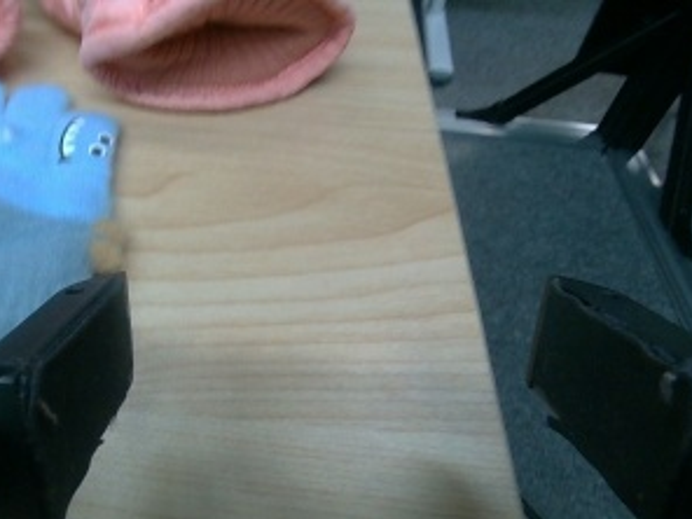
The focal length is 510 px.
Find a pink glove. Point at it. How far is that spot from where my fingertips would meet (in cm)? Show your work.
Where the fingertips would meet: pixel (320, 309), depth ~ 11.2 cm
Pink glove: pixel (206, 54), depth ~ 18.8 cm
Ahead = object depth - fingertip depth = 18.8 - 11.2 = 7.6 cm
Right of the fingertips ~ -3.6 cm
Down from the fingertips ~ -9.0 cm
Distance = sqrt(ahead**2 + right**2 + down**2) = sqrt(7.6**2 + (-3.6)**2 + (-9.0)**2) = 12.3 cm
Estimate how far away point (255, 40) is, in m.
0.193
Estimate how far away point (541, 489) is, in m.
0.718
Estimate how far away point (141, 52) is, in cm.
17.9
